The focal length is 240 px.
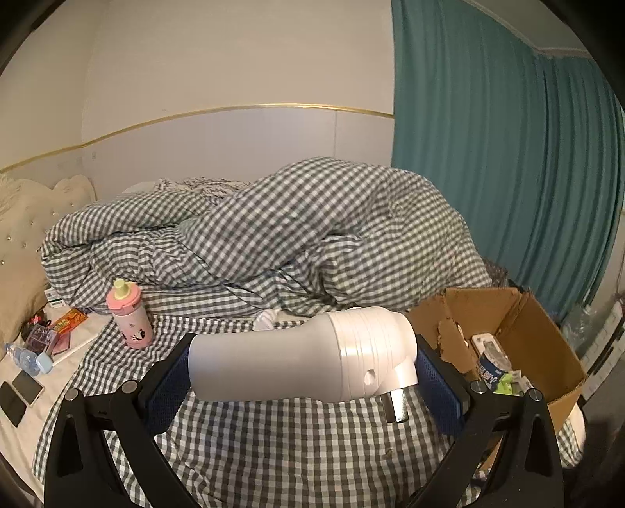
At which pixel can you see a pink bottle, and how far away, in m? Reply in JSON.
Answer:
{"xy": [129, 317], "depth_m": 0.392}

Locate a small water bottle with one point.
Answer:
[27, 358]

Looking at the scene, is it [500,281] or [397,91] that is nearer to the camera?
[397,91]

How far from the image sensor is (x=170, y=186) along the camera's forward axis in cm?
84.6

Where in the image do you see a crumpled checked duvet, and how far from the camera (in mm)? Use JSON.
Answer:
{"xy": [273, 234], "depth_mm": 469}

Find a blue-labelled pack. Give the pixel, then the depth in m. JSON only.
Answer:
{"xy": [490, 369], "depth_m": 0.259}

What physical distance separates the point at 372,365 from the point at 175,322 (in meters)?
0.549

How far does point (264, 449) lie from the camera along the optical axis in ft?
0.911

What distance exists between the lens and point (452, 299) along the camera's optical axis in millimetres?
391

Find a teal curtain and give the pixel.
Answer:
(508, 156)

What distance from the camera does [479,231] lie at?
154.5cm

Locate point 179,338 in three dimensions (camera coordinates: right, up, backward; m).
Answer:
(-0.280, -0.158, -0.475)

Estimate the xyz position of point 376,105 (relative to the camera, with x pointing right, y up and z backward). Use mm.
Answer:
(398, 884, -1057)

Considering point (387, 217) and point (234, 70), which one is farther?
point (234, 70)

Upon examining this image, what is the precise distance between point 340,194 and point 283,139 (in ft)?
2.872

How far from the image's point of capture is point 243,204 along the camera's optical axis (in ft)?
1.458

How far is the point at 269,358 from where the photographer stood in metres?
0.087

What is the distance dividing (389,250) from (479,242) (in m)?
1.700

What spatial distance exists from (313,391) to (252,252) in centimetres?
41.6

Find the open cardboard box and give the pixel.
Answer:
(547, 335)

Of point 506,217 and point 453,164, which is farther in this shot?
point 506,217

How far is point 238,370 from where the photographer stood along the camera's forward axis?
0.275ft

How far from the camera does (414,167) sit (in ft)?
4.197
